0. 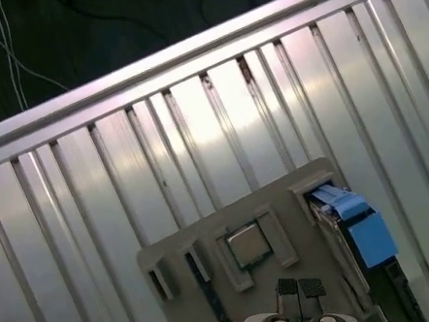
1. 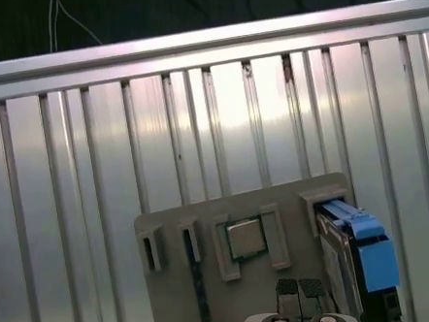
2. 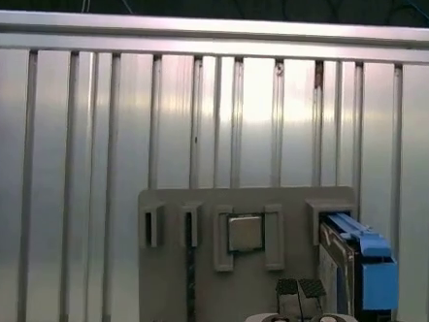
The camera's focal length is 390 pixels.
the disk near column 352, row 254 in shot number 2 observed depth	224 mm
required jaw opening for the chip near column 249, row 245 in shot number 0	31 mm
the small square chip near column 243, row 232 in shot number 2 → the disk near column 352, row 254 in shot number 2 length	153 mm
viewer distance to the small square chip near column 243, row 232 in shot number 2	358 mm
